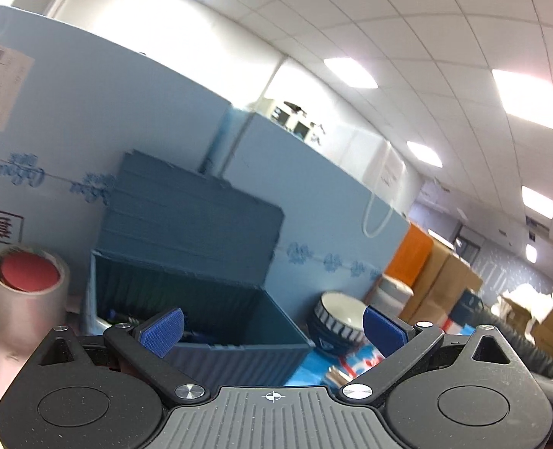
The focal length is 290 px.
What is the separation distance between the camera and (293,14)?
2.57 meters

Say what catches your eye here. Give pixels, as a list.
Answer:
- open blue storage box (213, 342)
- silver tin (25, 292)

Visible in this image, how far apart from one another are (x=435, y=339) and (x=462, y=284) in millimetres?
885

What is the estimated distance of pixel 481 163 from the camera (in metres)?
3.43

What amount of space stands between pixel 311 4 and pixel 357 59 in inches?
39.51

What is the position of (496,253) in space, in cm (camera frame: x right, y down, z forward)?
(499.4, 58.9, 503.3)

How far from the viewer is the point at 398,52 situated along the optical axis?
232.7 cm

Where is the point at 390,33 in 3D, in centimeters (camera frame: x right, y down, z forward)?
(106.4, -180.5, 208.7)

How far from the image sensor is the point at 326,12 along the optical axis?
7.427ft

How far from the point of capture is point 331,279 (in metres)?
0.50

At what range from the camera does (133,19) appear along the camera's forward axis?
2629mm

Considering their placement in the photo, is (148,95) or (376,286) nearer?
(148,95)

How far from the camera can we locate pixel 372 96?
378.8cm

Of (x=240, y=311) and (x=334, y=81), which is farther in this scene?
(x=334, y=81)

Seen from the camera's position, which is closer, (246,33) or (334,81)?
(246,33)

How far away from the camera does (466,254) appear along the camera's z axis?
5.59 meters

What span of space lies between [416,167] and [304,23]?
13.479 ft

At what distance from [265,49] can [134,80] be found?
4.21m
